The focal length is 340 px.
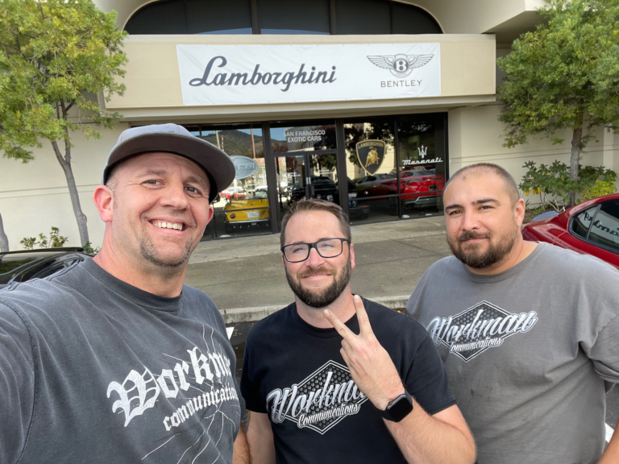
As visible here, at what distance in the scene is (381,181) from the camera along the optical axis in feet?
38.3

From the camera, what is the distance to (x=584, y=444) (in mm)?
1462

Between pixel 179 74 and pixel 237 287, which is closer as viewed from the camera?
pixel 237 287

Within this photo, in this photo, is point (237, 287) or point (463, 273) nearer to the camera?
point (463, 273)

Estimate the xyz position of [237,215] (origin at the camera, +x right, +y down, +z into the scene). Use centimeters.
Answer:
(-233, -53, 1087)

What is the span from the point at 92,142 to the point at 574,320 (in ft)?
35.9

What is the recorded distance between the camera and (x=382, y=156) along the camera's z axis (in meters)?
11.6

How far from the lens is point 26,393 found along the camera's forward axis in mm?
818

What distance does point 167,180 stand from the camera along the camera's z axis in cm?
131

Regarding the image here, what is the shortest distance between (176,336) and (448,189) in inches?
60.4

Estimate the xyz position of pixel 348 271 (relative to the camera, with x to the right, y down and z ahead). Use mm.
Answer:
(192, 192, 1651)

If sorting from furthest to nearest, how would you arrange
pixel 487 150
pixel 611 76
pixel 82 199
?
1. pixel 487 150
2. pixel 82 199
3. pixel 611 76

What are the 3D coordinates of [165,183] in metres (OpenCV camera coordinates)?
(-0.56, -0.19, 1.30)

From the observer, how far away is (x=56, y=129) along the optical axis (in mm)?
6043

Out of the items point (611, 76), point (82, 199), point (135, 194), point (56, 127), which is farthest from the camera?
point (82, 199)

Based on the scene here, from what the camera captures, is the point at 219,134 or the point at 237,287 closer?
the point at 237,287

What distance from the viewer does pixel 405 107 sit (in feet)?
35.0

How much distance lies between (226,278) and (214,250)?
2956mm

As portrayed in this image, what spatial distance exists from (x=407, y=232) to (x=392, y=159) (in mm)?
3227

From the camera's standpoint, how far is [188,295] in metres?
1.47

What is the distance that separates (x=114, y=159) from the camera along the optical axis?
4.01ft

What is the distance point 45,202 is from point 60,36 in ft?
16.1

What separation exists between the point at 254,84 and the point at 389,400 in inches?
361
